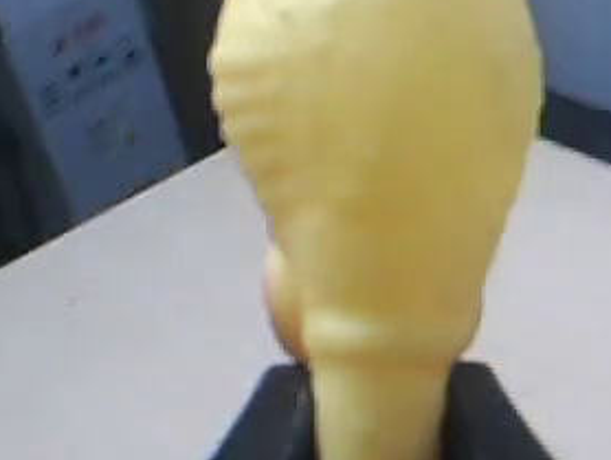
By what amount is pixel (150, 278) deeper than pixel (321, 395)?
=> 68.3 centimeters.
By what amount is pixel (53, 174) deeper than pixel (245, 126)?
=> 142.9 centimeters.
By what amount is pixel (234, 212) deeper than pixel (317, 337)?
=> 73.7 centimeters.
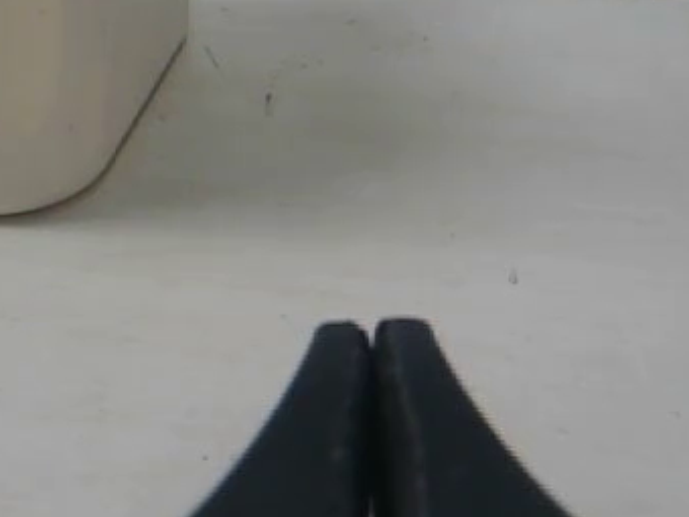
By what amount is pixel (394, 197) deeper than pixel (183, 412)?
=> 10.4 centimeters.
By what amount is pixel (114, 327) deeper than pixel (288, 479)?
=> 30.8 centimeters.
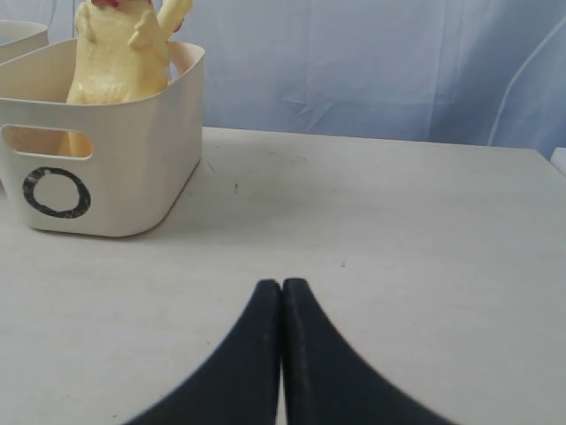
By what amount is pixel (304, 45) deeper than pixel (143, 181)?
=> 31.2 centimeters.
